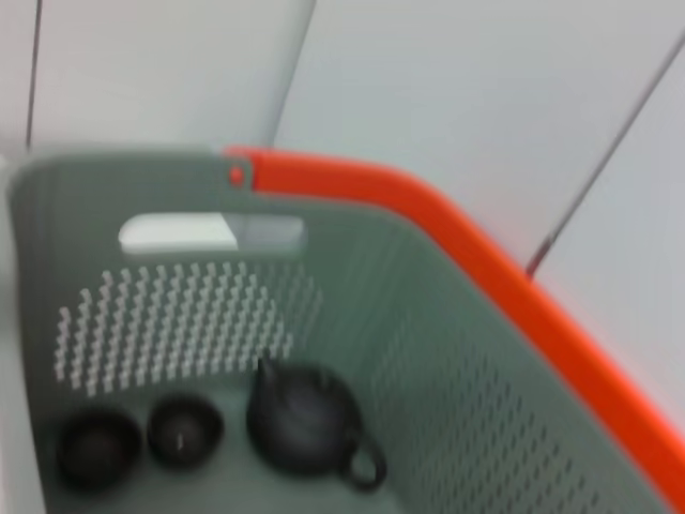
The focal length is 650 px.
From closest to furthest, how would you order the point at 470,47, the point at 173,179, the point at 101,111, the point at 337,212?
the point at 173,179 → the point at 337,212 → the point at 470,47 → the point at 101,111

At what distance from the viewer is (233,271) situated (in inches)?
15.43

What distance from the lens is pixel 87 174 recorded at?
30.4 centimetres

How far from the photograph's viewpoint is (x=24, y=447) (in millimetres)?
228

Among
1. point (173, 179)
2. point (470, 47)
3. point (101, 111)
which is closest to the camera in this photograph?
point (173, 179)

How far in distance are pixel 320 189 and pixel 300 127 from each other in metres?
0.297

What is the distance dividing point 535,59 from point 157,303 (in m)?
0.284

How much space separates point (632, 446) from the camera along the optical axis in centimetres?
32.5

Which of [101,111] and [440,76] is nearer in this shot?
[440,76]

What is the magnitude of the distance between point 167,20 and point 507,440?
0.456 metres

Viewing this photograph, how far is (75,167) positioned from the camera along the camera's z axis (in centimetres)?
30.0

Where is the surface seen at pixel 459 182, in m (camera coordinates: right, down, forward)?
(0.084, -0.059, 0.489)

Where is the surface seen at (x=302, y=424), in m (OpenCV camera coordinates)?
(-0.031, 0.108, 0.427)

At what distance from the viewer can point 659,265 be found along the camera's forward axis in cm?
35.7

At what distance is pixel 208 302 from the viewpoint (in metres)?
0.397

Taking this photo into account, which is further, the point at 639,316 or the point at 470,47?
the point at 470,47

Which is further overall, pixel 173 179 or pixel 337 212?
pixel 337 212

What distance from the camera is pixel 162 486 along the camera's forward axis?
0.407 m

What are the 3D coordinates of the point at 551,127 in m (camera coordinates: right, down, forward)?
(0.129, -0.084, 0.414)

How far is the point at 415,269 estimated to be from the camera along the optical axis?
0.430 meters

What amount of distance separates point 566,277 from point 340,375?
0.180 meters

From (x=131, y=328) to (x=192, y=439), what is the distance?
0.093m

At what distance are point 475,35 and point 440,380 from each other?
24.8 cm
